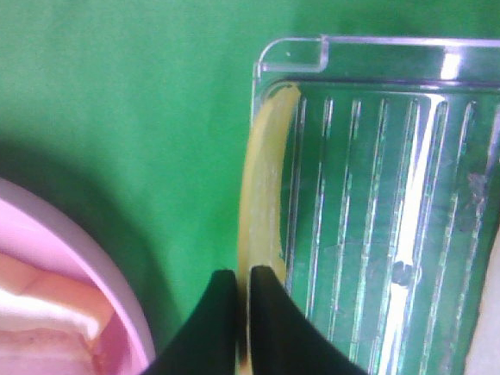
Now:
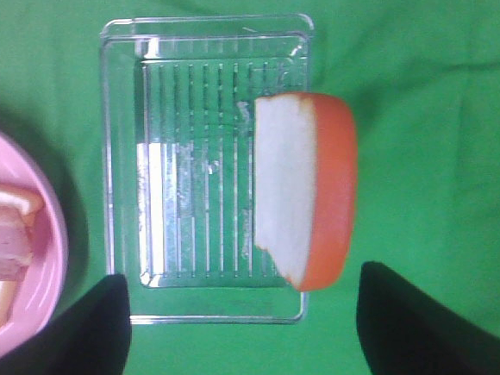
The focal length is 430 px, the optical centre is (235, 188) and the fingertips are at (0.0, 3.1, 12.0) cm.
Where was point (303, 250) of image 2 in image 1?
out of view
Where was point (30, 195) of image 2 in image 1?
[98, 304]
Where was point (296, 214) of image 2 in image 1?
out of view
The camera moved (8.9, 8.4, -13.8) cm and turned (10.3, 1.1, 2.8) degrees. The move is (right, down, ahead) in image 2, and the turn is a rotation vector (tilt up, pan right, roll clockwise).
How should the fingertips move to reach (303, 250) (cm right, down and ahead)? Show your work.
Match in image 1: out of view, so can't triangulate
Estimated depth ~ 19.9 cm
Right of the camera = (x - centre x) * depth / focal length = (303 - 235) * 19.9 / 430 = 3.1 cm
Down from the camera = (y - centre y) * depth / focal length = (250 - 188) * 19.9 / 430 = 2.9 cm
Offset = (right, down, depth) - fingertips = (3.1, 2.9, 19.9) - (0.0, 3.1, 12.0) = (3.1, -0.2, 7.9) cm
Is that point where the fingertips would close? no
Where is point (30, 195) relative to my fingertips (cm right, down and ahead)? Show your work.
Match in image 1: (98, 304)
Lens distortion: small
Without the rotation = (98, 304) rotated by (-10.3, -1.1, -2.8) degrees = (87, 401)
Shift in y = 401 - 195 = 206 px
Pixels from centre = 401 - 188 = 213 px
Depth = (focal length * move down - pixels from centre * move ahead) / shift = (430 * 8.4 - 213 * (-13.8)) / 206 = (3612 - (-2939.4)) / 206 = 6551.4 / 206 = 31.8 cm
Right of the camera ~ -15.0 cm
Down from the camera ~ 0.5 cm
Offset = (right, down, depth) - fingertips = (-15.0, 0.5, 31.8) - (0.0, 3.1, 12.0) = (-15.0, -2.6, 19.8) cm
Is that point where the fingertips would close? no
